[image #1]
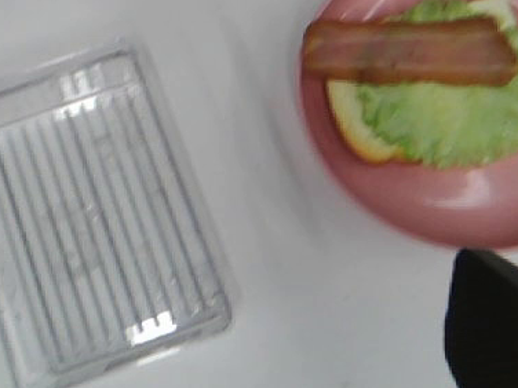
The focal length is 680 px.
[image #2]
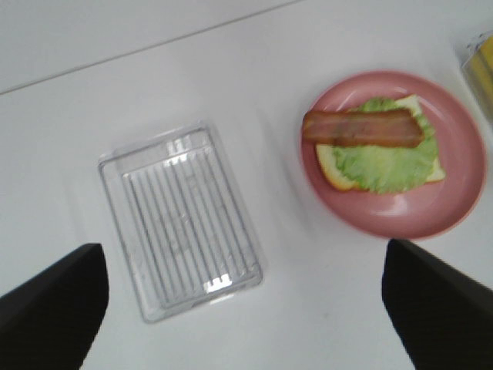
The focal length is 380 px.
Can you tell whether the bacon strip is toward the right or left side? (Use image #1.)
Right.

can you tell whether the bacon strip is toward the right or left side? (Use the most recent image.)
Right.

